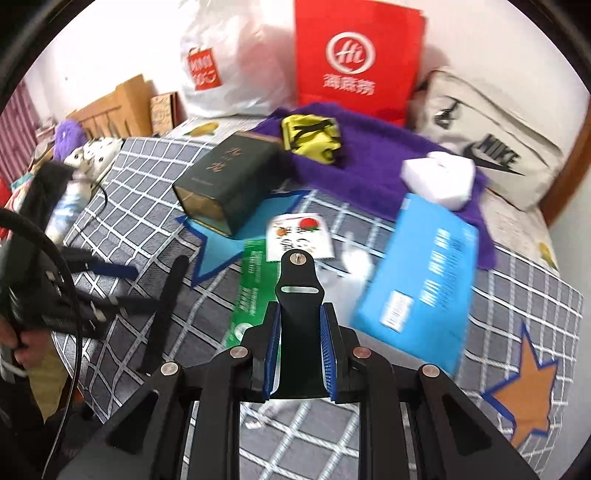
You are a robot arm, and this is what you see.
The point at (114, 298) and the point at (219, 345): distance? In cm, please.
9.9 centimeters
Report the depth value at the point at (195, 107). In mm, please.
423 millimeters
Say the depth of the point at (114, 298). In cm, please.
12.8 centimeters
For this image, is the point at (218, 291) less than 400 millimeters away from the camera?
yes
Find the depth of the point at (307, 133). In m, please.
0.304 meters
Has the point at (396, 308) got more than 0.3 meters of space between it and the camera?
no
